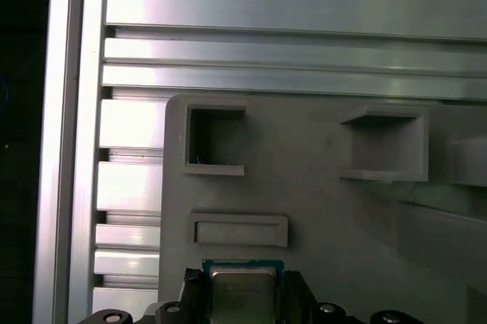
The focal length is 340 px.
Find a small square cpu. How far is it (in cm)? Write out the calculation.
Location: (245, 287)
Opposite edges: (210, 300), (280, 300)
Apparent size = 280 - 210 = 70 px
Real size ~ 3.1 cm
Depth = focal length * real size / apparent size = 340 * 3.1 / 70 = 15.1 cm
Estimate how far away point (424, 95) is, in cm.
21.9
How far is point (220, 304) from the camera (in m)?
0.148
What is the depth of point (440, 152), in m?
0.212
